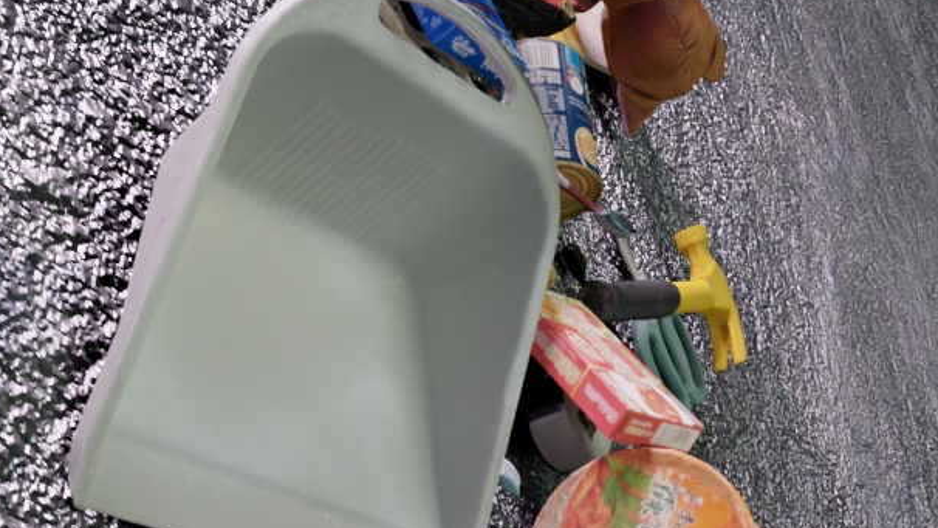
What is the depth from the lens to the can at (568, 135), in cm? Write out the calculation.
Edge pixels: (542, 38), (591, 210)
Physical size parallel to the image plane ≈ 12.7 cm
Size in pixels = √((591 - 542)² + (210 - 38)²) = 179 px
Focal length ≈ 1420 px
Depth = focal length × physical size / size in pixels = 1420 × 12.7 / 179 = 100.7 cm
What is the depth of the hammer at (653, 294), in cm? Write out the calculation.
Edge pixels: (679, 231), (744, 362)
Physical size parallel to the image plane ≈ 11.6 cm
Size in pixels = √((744 - 679)² + (362 - 231)²) = 146 px
Depth = focal length × physical size / size in pixels = 1420 × 11.6 / 146 = 112.8 cm
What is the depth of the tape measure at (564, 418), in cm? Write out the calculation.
Edge pixels: (528, 367), (607, 453)
Physical size parallel to the image plane ≈ 7.9 cm
Size in pixels = √((607 - 528)² + (453 - 367)²) = 117 px
Depth = focal length × physical size / size in pixels = 1420 × 7.9 / 117 = 95.9 cm
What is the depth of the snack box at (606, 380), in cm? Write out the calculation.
Edge pixels: (542, 302), (690, 450)
Physical size parallel to the image plane ≈ 13.6 cm
Size in pixels = √((690 - 542)² + (450 - 302)²) = 209 px
Depth = focal length × physical size / size in pixels = 1420 × 13.6 / 209 = 92.4 cm
